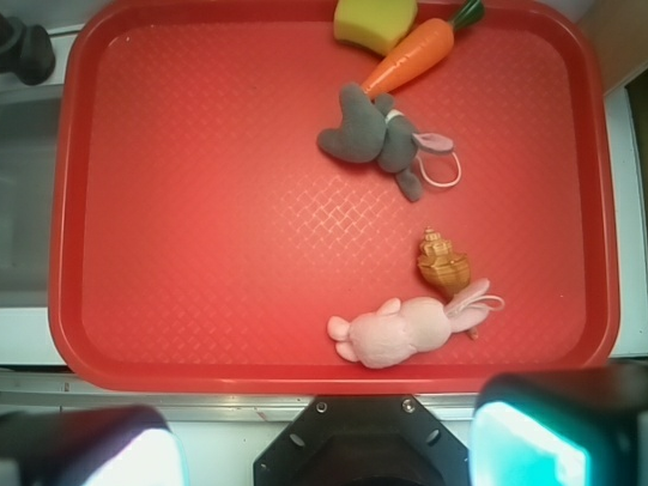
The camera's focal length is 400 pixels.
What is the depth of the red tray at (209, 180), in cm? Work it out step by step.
Actual size ≈ 40.6 cm
Edges: (55, 197), (612, 197)
Size in pixels = 612 − 55 = 557 px
Distance = focal length × actual size ÷ size in pixels = 400 × 40.6 ÷ 557 = 29.2 cm
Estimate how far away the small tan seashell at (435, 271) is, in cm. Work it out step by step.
Actual size ≈ 2.9 cm
Edges: (425, 283), (454, 250)
Size in pixels = √((454 − 425)² + (283 − 250)²) = 44 px
Distance = focal length × actual size ÷ size in pixels = 400 × 2.9 ÷ 44 = 26.4 cm
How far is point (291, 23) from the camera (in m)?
0.296
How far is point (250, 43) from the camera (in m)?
0.295
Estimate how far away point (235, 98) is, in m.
0.292
